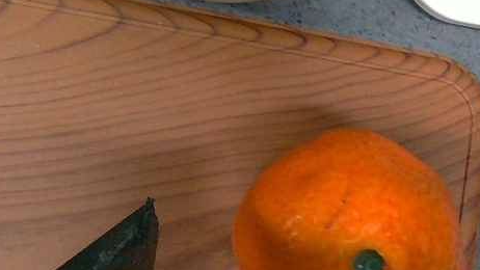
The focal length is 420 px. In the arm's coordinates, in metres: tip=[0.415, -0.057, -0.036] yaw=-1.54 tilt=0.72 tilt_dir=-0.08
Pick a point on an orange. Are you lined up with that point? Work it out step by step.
Orange: at (345, 234)
Spot straight below the gripper: (326, 222)
Offset right in the image ≈ 0.005 m
Offset up in the image ≈ -0.003 m
Image right, in the arm's axes = (cos(yaw), sin(yaw)) = (cos(-1.54), sin(-1.54)) = (0.031, -1.000)
Image up, in the arm's axes = (-sin(yaw), cos(yaw)) = (1.000, 0.031)
Move = offset right × image right + offset up × image up = 0.005 × (0.031, -1.000) + (-0.003) × (1.000, 0.031) = (-0.003, -0.005) m
Target = tip + move = (0.415, -0.057) + (-0.003, -0.005) = (0.412, -0.062) m
Length of the move = √((-0.003)² + (-0.005)²) = 0.006 m
Lined up (within 0.02 m)? 0.006 < 0.02, so yes
